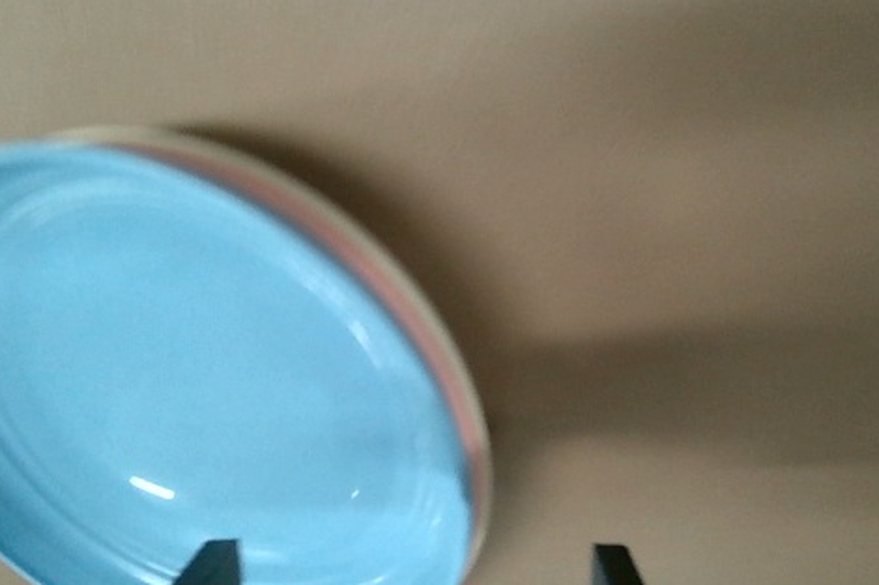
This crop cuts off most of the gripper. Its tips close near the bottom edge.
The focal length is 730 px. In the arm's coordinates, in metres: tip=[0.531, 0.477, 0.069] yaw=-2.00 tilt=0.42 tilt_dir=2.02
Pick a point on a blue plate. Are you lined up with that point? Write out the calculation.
Blue plate: at (146, 399)
Spot straight below the gripper: (476, 450)
Error right in the picture ≈ -0.120 m
Error up in the picture ≈ -0.009 m, after correcting for the viewing angle (in raw pixels, the point is above the landing spot)
Picture right, in the arm's axes = (cos(yaw), sin(yaw)) = (cos(-2.00), sin(-2.00)) = (-0.416, -0.909)
Picture up, in the arm's axes = (-sin(yaw), cos(yaw)) = (0.909, -0.416)
Move = error right · picture right + error up · picture up = -0.120 · (-0.416, -0.909) + (-0.009) · (0.909, -0.416) = (0.042, 0.113) m
Target = tip + move = (0.531, 0.477) + (0.042, 0.113) = (0.573, 0.590) m
Length of the move = √(0.042² + 0.113²) = 0.121 m
Lined up (within 0.02 m)? 0.121 ≥ 0.02, so no
